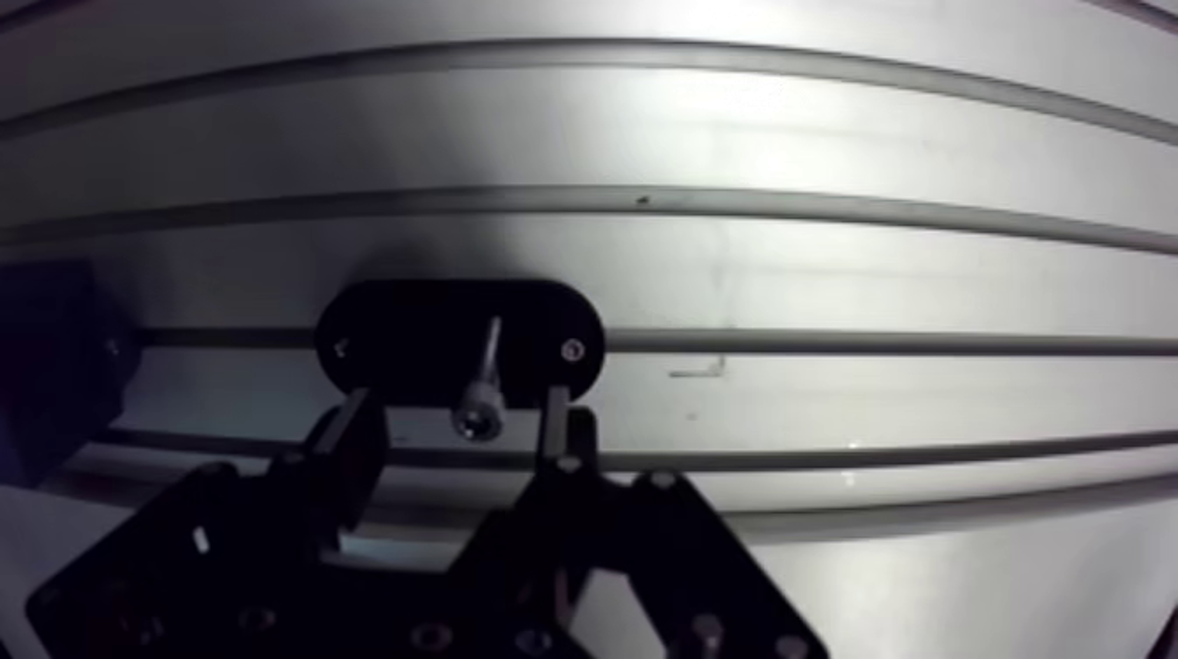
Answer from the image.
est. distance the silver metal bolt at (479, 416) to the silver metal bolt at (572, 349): 0.049 m
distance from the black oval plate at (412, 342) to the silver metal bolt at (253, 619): 0.155 m
